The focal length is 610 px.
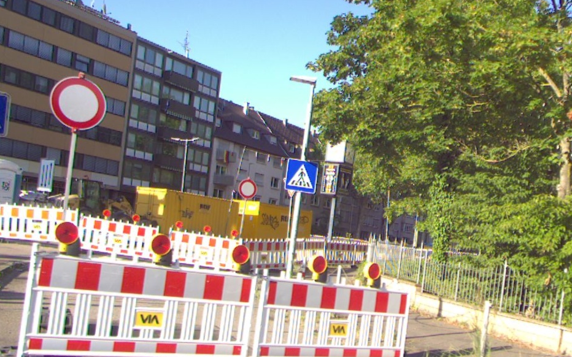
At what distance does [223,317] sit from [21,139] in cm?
4992

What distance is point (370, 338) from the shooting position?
9.21m

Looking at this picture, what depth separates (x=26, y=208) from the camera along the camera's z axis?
22733mm

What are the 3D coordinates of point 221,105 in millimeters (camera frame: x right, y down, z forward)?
(-7881, -8753, 81080)

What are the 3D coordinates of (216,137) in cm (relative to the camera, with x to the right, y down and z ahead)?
(-758, -441, 7278)

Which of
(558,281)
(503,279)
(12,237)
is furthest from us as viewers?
(12,237)

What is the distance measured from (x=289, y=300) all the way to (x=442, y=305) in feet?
20.1

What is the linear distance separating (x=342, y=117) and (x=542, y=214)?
710 cm

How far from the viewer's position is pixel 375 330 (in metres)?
10.1

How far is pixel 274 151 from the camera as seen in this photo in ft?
269

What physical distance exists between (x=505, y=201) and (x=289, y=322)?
4610mm

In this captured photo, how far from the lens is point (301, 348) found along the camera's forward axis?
8.50 metres

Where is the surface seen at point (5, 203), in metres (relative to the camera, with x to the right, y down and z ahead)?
(-9.19, 0.91, 22.04)

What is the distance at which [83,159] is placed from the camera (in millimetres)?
60131

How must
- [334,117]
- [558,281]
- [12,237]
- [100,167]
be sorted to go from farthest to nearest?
[100,167]
[12,237]
[334,117]
[558,281]

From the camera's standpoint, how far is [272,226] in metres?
42.8

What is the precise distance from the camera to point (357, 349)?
8903 millimetres

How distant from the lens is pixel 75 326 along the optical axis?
797 cm

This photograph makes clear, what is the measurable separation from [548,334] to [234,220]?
3149 centimetres

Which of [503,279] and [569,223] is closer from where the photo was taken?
[569,223]

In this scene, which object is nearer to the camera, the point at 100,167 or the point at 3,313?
the point at 3,313

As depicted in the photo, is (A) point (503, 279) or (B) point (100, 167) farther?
(B) point (100, 167)

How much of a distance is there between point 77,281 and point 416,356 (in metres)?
4.52
